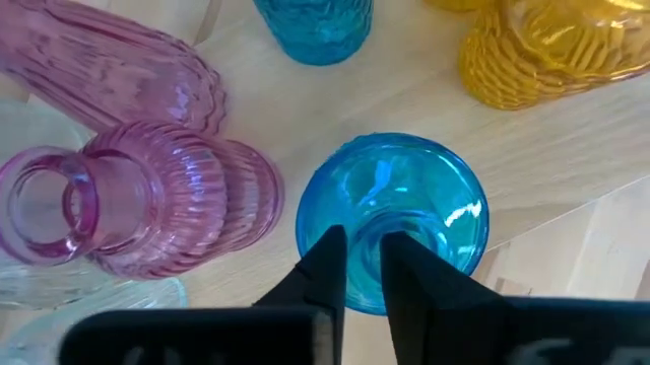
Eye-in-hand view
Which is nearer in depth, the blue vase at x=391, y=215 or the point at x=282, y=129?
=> The blue vase at x=391, y=215
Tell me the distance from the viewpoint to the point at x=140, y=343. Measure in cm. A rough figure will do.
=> 4cm
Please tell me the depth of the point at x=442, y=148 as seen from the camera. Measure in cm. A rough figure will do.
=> 11cm
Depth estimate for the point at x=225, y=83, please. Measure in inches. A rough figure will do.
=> 8in
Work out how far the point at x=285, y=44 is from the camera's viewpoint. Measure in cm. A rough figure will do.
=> 18cm
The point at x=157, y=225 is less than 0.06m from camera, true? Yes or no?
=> No
